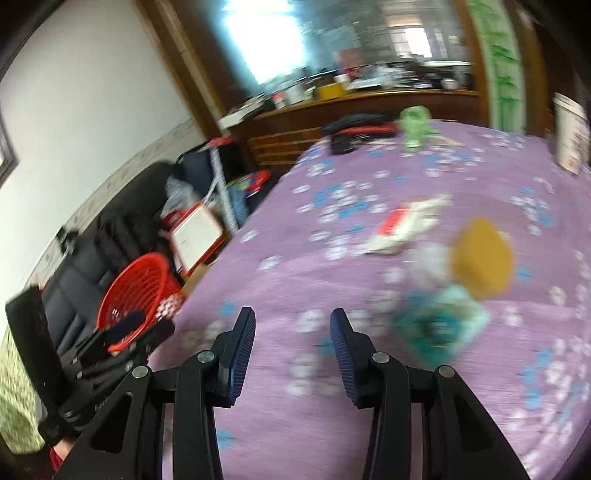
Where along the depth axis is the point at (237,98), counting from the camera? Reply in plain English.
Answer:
About 104.5 cm.
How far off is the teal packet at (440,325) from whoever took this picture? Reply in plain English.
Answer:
Approximately 15.4 cm.
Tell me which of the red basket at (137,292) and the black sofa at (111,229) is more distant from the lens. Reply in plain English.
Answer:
My answer is the black sofa.
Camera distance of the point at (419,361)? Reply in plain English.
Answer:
The camera is 15.0 cm from the point at (419,361).
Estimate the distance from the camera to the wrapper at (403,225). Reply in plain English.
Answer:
The depth is 21.7 cm.
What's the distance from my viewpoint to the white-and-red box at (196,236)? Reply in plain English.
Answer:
Depth: 85.0 cm.
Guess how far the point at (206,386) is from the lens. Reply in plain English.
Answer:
Its depth is about 6.5 cm.
